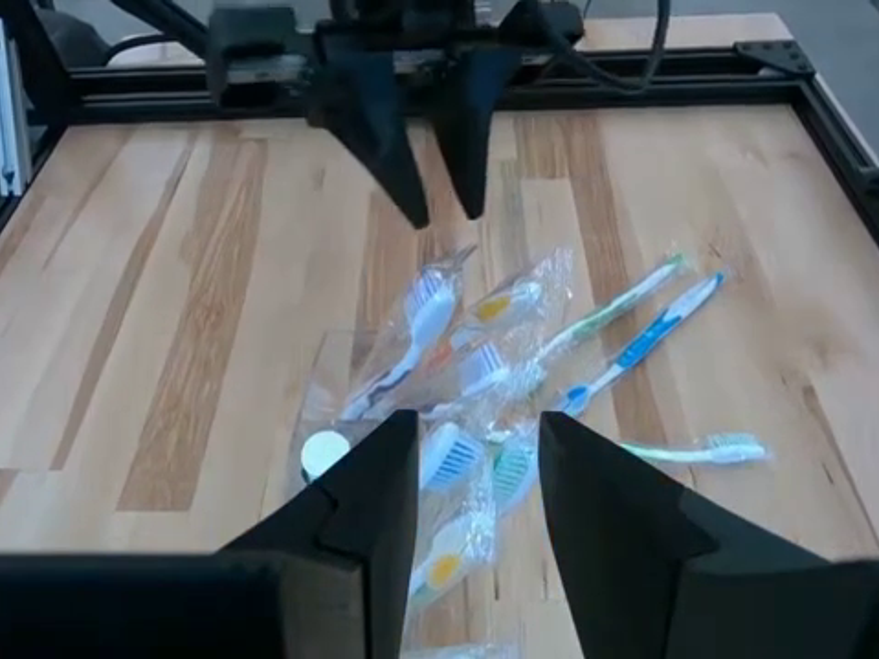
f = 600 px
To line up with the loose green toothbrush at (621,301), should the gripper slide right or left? right
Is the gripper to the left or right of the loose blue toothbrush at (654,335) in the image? left
